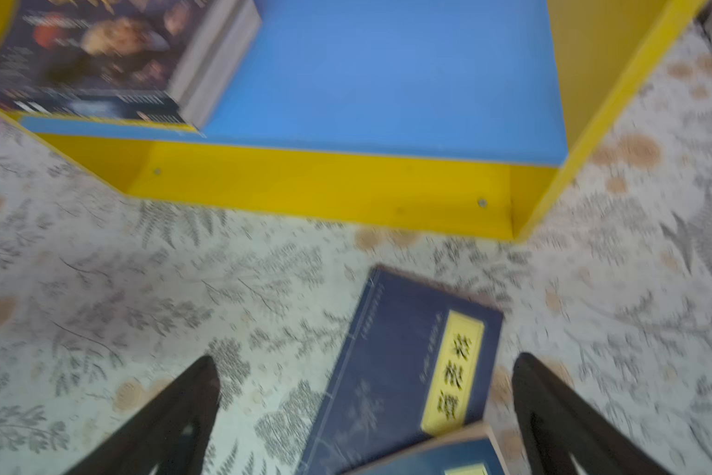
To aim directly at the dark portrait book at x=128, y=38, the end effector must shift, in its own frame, up.
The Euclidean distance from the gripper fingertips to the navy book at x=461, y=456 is 7.3 inches.
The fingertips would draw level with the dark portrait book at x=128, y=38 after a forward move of 9.3 inches.
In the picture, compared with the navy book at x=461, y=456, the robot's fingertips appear higher.
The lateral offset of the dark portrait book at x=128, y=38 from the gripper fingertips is 7.9 inches to the left.
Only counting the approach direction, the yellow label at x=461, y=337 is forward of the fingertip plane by 5.2 inches.
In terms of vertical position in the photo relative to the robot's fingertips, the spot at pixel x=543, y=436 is further down.
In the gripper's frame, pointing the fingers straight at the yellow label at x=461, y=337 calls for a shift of 3.4 inches to the right and 5.5 inches down.
